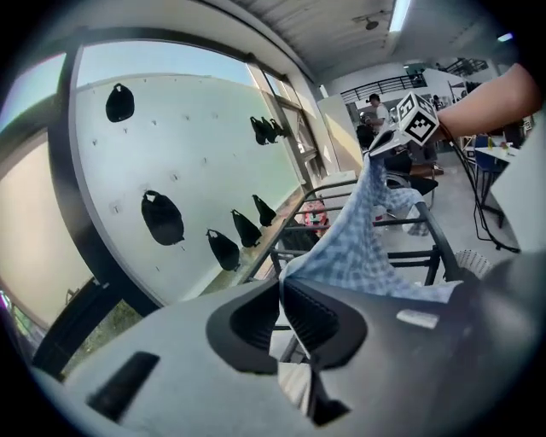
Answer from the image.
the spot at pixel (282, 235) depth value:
0.446 m.
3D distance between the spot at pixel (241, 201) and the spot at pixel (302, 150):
1.391 m.
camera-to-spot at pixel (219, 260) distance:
0.630 m.
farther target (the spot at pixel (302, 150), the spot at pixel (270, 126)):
The spot at pixel (302, 150).
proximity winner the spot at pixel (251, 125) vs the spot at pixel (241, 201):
The spot at pixel (241, 201).
